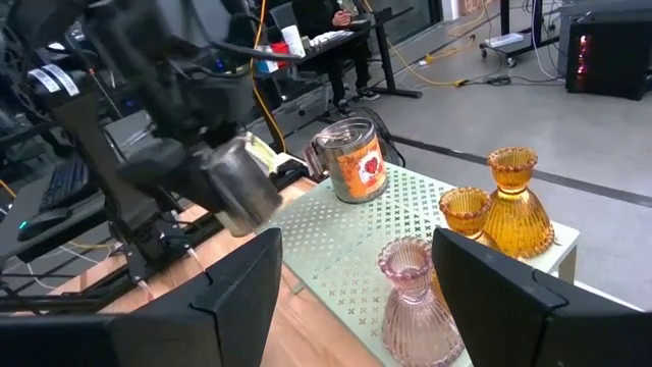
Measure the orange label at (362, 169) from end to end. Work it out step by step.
Actual size ≈ 5.7 cm
Edges: (343, 178), (383, 161)
Size in the image = √((383 − 343)² + (178 − 161)²) = 43 px
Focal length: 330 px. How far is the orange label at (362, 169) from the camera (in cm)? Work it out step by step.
Depth = focal length × actual size ÷ size in the image = 330 × 5.7 ÷ 43 = 43.7 cm
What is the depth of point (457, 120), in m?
2.53
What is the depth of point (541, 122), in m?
2.17
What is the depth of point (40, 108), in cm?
43.7
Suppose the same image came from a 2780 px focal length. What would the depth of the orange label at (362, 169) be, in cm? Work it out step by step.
Depth = focal length × actual size ÷ size in the image = 2780 × 5.7 ÷ 43 = 368.5 cm
